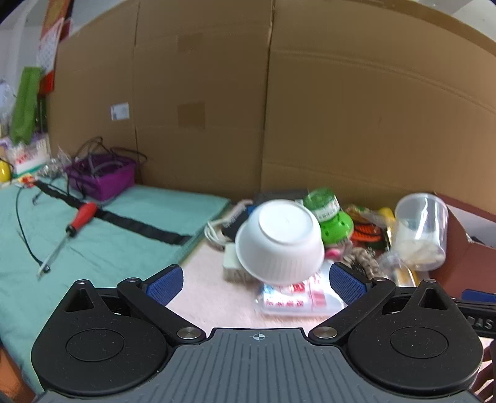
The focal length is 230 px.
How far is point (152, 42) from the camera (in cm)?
39.4
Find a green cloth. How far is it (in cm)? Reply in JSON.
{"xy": [93, 248], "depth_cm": 32.5}
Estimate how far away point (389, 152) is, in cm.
37.0
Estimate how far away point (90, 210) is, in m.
0.40
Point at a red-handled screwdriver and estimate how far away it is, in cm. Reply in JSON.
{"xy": [69, 230], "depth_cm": 33.6}
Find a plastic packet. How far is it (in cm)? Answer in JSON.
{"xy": [298, 298], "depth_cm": 24.5}
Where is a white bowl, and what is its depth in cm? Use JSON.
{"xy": [280, 242], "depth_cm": 24.9}
